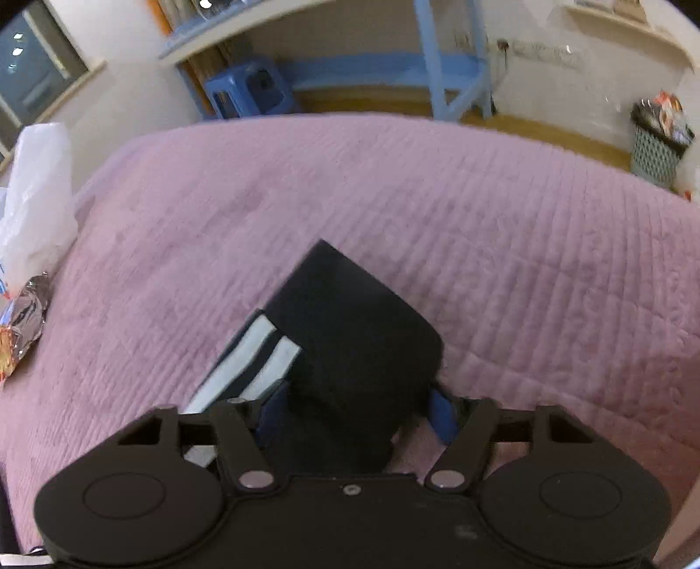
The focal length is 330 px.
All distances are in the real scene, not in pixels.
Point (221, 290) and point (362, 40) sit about 1457 millimeters from each other.
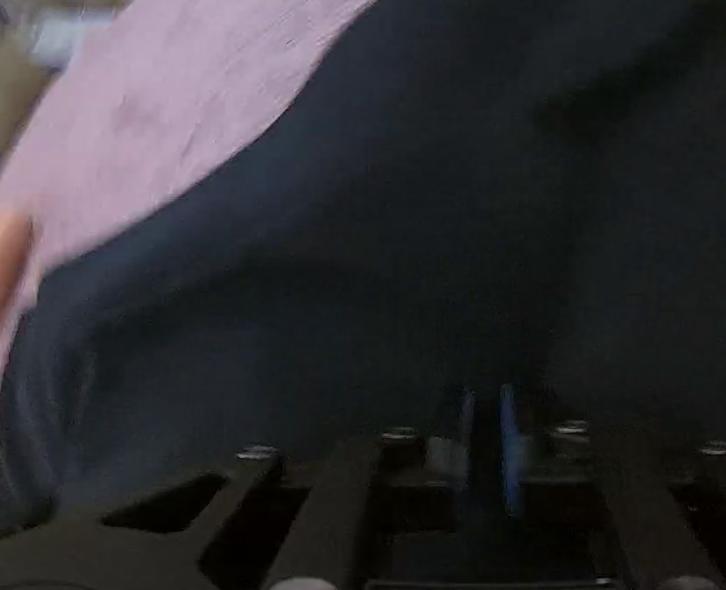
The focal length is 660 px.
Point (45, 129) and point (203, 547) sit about 1237 millimeters from each other.
